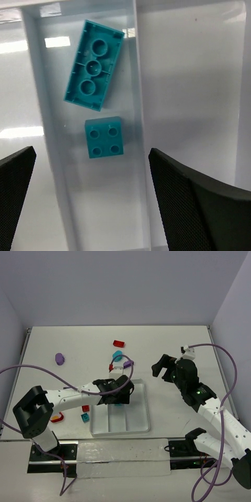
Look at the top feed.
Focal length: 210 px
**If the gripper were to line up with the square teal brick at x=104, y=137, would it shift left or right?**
Right.

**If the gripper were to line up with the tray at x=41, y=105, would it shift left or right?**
Left.

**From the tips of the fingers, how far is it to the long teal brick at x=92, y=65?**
6.7 cm.

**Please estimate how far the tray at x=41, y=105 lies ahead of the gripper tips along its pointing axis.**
4.1 cm.

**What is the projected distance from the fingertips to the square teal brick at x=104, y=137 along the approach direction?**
2.5 cm.

